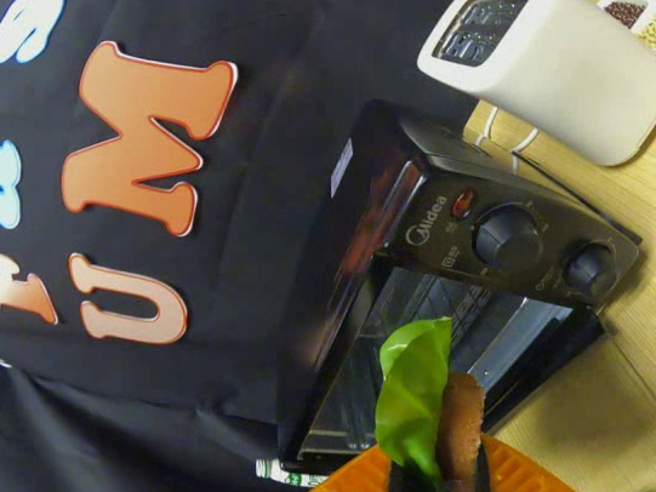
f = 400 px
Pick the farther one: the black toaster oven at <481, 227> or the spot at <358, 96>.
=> spot at <358, 96>
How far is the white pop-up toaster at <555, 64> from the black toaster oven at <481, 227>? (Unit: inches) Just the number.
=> 5.5
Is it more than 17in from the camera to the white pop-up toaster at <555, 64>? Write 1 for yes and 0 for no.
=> 0
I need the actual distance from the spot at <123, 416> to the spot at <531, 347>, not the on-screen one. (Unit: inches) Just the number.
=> 43.2
